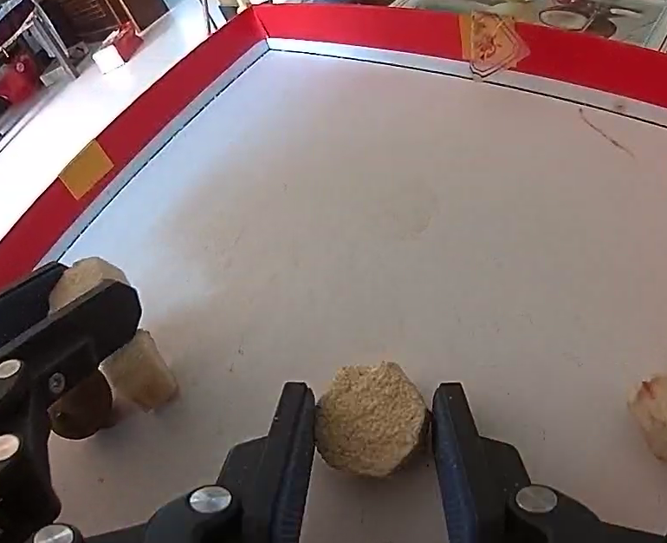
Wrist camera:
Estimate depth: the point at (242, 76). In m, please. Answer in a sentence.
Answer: The range from the camera to the point at (242, 76) is 0.248 meters.
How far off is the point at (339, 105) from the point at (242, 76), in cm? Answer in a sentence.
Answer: A straight line from the point at (242, 76) to the point at (339, 105) would be 6.9 centimeters long.
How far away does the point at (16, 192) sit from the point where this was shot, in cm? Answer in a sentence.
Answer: The depth of the point at (16, 192) is 220.3 centimeters.
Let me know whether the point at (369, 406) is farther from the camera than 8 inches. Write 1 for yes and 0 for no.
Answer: 0
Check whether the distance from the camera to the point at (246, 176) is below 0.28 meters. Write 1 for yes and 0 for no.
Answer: 1
